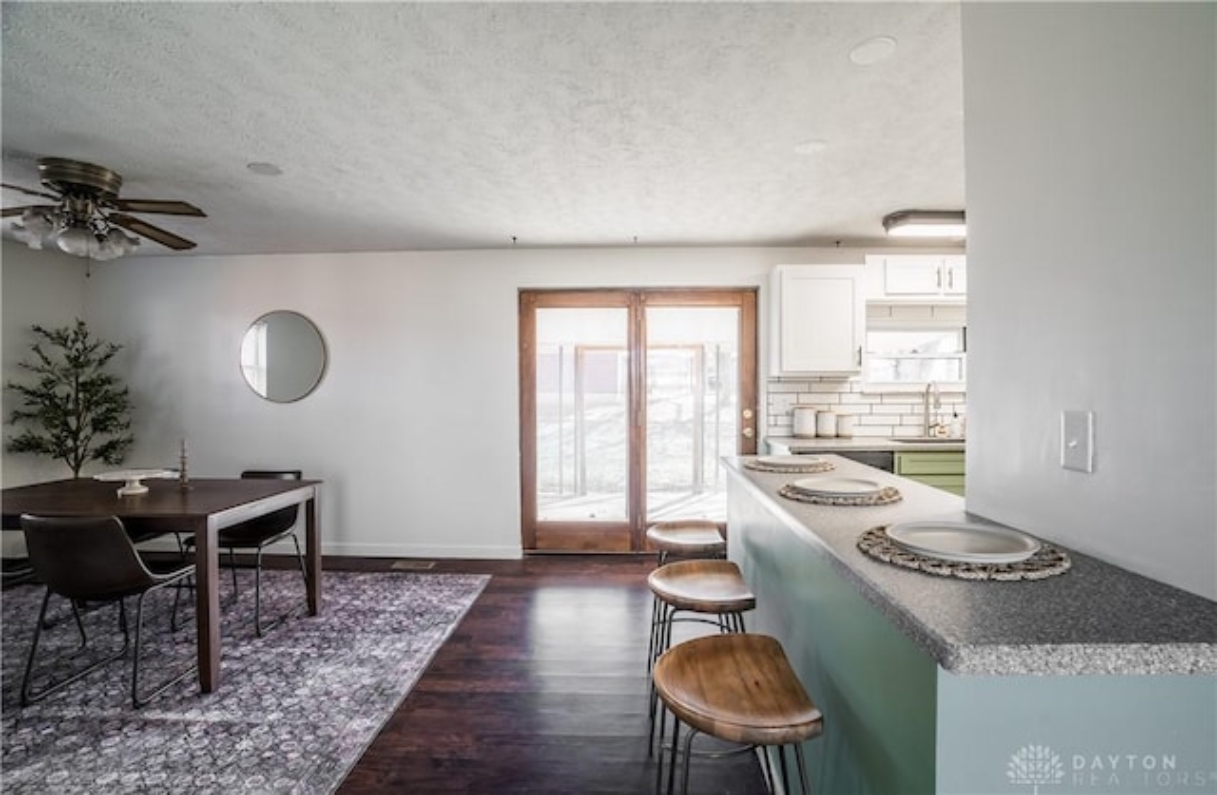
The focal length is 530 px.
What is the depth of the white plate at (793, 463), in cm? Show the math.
Edges: (758, 463), (830, 463)
True span ≈ 29.8 cm
Span in the image = 830 − 758 = 72 px
Depth = focal length × true span ÷ span in the image = 530 × 29.8 ÷ 72 = 219.4 cm
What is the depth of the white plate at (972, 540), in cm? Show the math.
Edges: (884, 532), (1040, 548)
True span ≈ 32.2 cm
Span in the image = √((1040 − 884)² + (548 − 532)²) = 157 px
Depth = focal length × true span ÷ span in the image = 530 × 32.2 ÷ 157 = 108.7 cm
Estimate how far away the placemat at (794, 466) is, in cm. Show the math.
Edges: (743, 465), (834, 465)
True span ≈ 36.5 cm
Span in the image = 834 − 743 = 91 px
Depth = focal length × true span ÷ span in the image = 530 × 36.5 ÷ 91 = 212.6 cm
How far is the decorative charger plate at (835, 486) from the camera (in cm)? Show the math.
Edges: (788, 486), (883, 486)
True span ≈ 29.5 cm
Span in the image = 883 − 788 = 95 px
Depth = focal length × true span ÷ span in the image = 530 × 29.5 ÷ 95 = 164.6 cm
